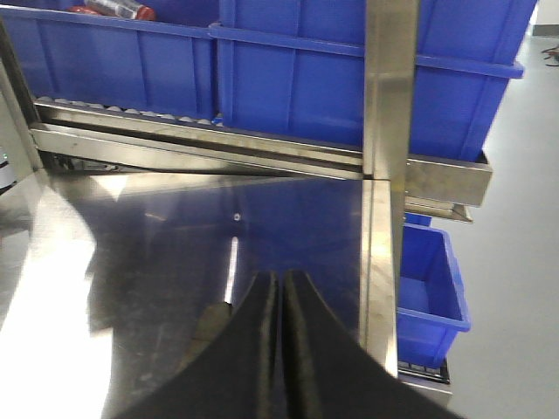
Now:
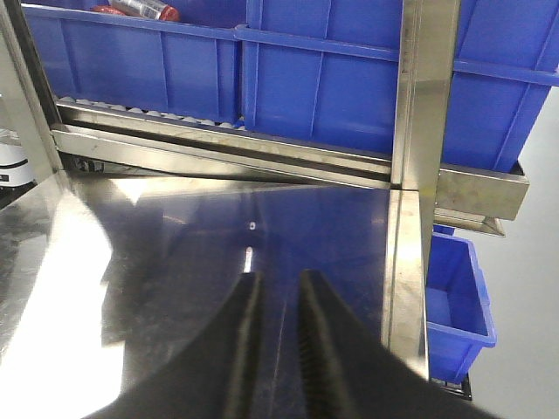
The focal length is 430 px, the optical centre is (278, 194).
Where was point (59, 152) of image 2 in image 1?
[39, 151]
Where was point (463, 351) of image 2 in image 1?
[440, 336]
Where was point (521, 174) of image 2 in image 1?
[485, 162]
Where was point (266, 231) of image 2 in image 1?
[247, 223]
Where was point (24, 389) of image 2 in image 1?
[13, 375]
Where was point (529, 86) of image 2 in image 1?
[489, 79]
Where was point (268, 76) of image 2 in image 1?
[243, 73]
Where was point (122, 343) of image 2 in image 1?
[110, 330]
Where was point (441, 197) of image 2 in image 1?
[412, 187]
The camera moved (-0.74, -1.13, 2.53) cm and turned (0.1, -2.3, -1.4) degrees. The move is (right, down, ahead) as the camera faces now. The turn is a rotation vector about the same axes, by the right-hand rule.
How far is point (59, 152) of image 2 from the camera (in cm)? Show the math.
Same point in image 1: (39, 151)
Lens distortion: small
With the camera's turn undone = (39, 151) rotated by (-0.1, 2.3, 1.4) degrees = (62, 147)
Shift in y = 147 - 152 = -5 px, too small to triangulate
Depth ≈ 75.8 cm
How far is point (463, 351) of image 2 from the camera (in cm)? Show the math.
Same point in image 1: (440, 336)
Lens distortion: small
With the camera's turn undone = (440, 336) rotated by (-0.1, 2.3, 1.4) degrees = (457, 343)
Shift in y = 343 - 351 = -8 px, too small to triangulate
Depth ≈ 98.4 cm
